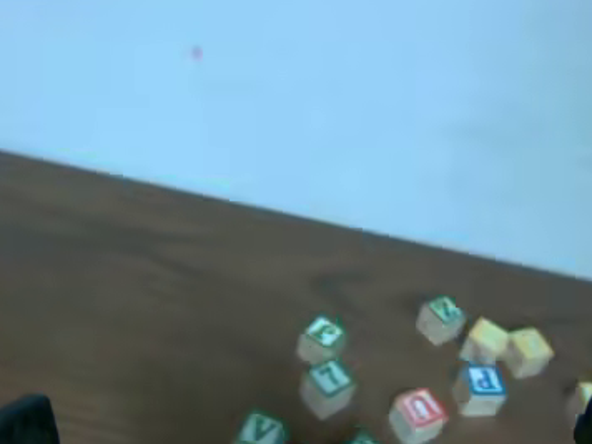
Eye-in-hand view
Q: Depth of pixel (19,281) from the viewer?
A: around 49.7 cm
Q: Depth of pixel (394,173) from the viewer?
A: around 57.5 cm
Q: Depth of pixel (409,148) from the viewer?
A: around 55.5 cm
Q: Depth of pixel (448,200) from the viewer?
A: around 58.2 cm
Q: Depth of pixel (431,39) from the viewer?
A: around 48.8 cm
